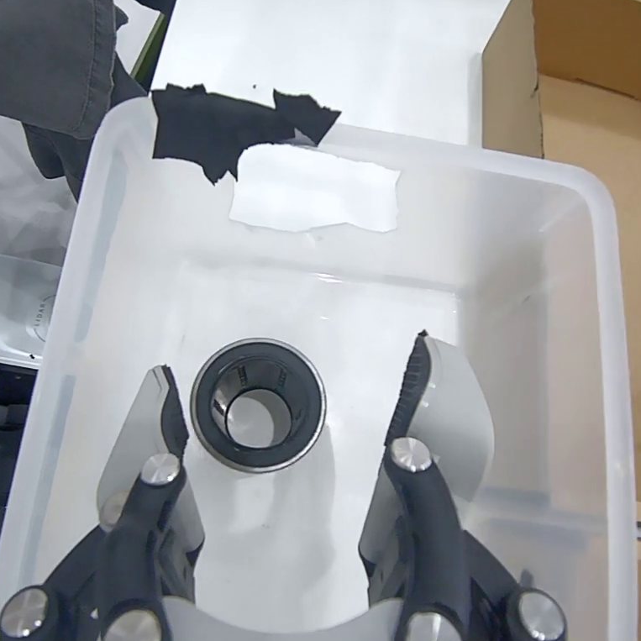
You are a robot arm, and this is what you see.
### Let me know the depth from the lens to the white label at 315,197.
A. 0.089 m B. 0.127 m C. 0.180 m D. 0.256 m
C

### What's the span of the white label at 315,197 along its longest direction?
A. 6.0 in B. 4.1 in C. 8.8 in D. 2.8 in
D

